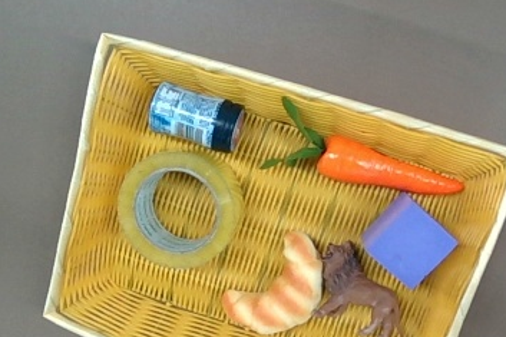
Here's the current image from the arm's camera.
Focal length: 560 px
> Real-world size check: is the yellow basket at pixel (x=155, y=313) or the tape at pixel (x=145, y=233) larger?
the yellow basket
> which way should the tape at pixel (x=145, y=233) move sideways to be horizontally centered in the image? one word please.
right
> which way must the yellow basket at pixel (x=155, y=313) travel sideways to end up centred in the photo?
right
> In the frame, which way do you look from the yellow basket at pixel (x=155, y=313) to find the tape at pixel (x=145, y=233): down or up?
up
